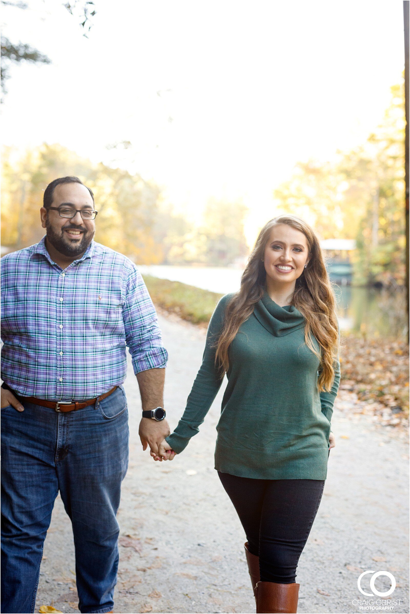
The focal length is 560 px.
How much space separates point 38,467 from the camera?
2.40m

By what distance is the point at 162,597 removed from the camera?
3092 mm

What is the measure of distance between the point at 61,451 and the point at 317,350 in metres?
1.18

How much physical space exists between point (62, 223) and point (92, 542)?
1.44 m

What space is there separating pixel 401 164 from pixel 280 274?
79.4ft

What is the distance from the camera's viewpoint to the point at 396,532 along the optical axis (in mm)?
4094

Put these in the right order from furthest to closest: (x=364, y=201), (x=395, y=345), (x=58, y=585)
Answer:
(x=364, y=201) > (x=395, y=345) > (x=58, y=585)

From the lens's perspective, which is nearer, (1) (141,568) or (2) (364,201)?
(1) (141,568)

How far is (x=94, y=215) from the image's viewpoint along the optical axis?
259 cm

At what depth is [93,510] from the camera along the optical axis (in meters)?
2.48

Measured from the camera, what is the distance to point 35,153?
17922 millimetres

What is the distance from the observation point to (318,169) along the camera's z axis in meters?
31.9

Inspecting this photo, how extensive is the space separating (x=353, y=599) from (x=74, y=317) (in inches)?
91.4

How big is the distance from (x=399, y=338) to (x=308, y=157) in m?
21.8

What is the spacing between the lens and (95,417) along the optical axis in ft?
8.04

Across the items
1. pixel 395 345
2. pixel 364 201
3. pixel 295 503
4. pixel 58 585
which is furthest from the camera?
pixel 364 201

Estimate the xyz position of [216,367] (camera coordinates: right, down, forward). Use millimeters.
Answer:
(54, 273, 2508)

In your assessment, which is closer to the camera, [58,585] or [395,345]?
[58,585]

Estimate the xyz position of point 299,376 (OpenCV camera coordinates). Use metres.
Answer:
(0.38, 0.28, 2.25)

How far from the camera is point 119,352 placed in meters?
2.55

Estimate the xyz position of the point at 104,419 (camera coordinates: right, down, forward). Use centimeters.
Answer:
(-45, 50, 248)

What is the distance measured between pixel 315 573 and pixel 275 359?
1.94 meters
